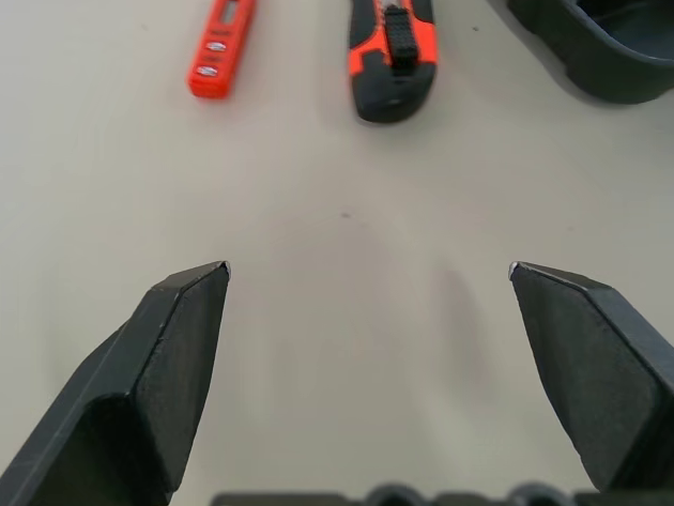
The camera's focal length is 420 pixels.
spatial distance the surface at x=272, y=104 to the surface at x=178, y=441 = 5.9 inches
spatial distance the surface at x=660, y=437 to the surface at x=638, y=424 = 0.1 inches
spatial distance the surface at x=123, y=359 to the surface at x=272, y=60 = 6.6 inches
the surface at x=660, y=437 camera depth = 2.4 inches
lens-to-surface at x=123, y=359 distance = 2.4 inches
